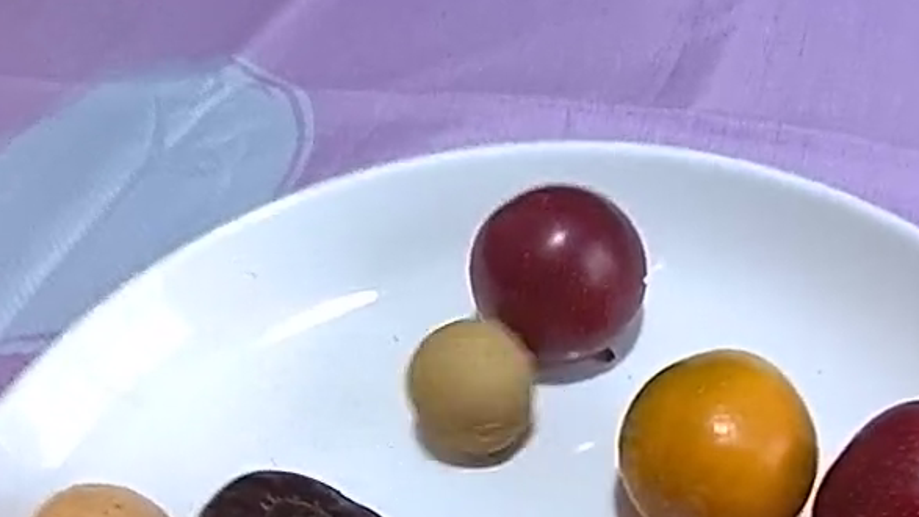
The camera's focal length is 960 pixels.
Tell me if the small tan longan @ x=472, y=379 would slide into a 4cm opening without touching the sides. Yes
